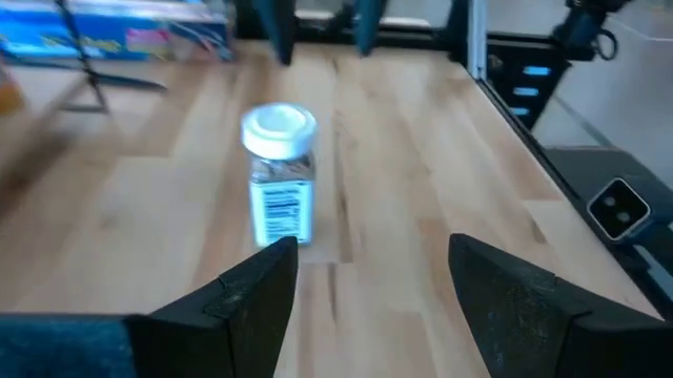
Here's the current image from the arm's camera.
Does pointing the jaws straight at the jar at pixel x=279, y=125 require an upward or a downward shift in the gripper camera image?
up

I need to line up with the jar at pixel x=279, y=125. How far sideways in m?
left by 0.046m

Approach-axis distance from fingertips to the jar at pixel x=279, y=125, please. Report lengths in m.
0.108m

